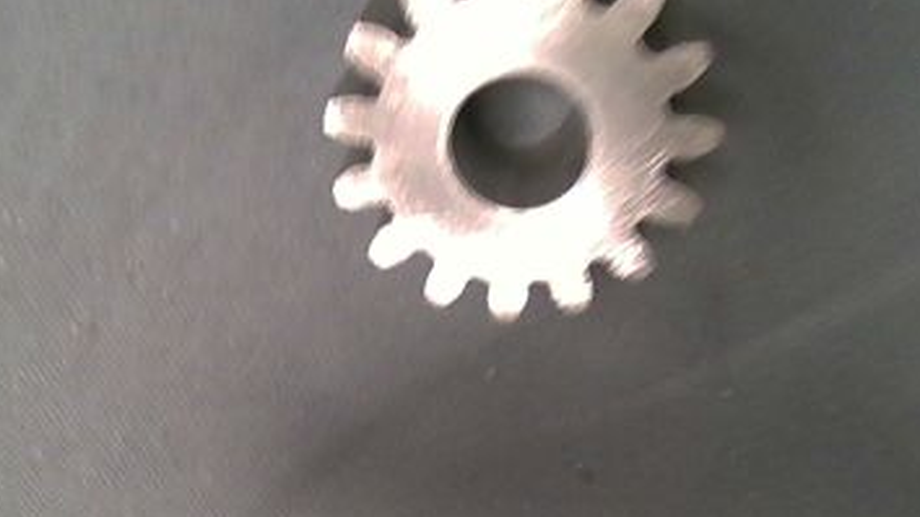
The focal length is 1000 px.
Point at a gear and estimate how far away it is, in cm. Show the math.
Position in the image: (549, 35)
Edges: (359, 145), (670, 99)
Apparent span = √((670 - 359)² + (145 - 99)²) = 314 px
Physical span ≈ 3.3 cm
Depth = focal length · physical span / apparent span = 1000 · 3.3 / 314 = 10.5 cm
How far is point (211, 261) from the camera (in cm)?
14.3
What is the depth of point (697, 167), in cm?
13.2
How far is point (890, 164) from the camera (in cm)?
13.0
